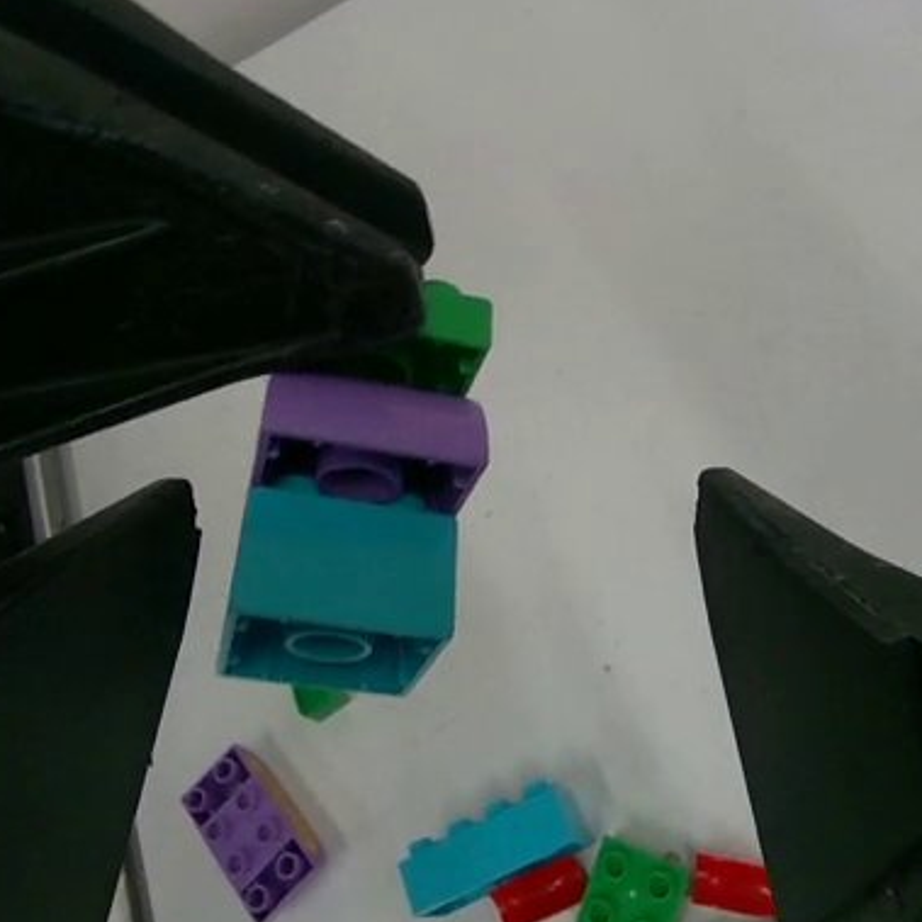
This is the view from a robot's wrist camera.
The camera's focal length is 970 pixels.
<question>If the green brick located at (x=439, y=361) were pushed toward the right edge of the photo, would it get horizontally farther from the green lego located at (x=633, y=903)?
a. yes b. no</question>
<answer>b. no</answer>
<question>Excluding the object nearer the left edge of the view, which one remains, the green lego located at (x=633, y=903) or the purple lego located at (x=256, y=830)?
a. the green lego b. the purple lego</question>
<answer>a. the green lego</answer>
<question>When rendering a z-buffer whose values increase with distance from the camera, which has the larger value, the green lego located at (x=633, y=903) or the green brick located at (x=439, y=361)?
a. the green lego b. the green brick</question>
<answer>a. the green lego</answer>
<question>Looking from the camera, on which side of the green brick located at (x=439, y=361) would you find the purple lego located at (x=256, y=830), right or left?
a. right b. left</question>
<answer>b. left</answer>
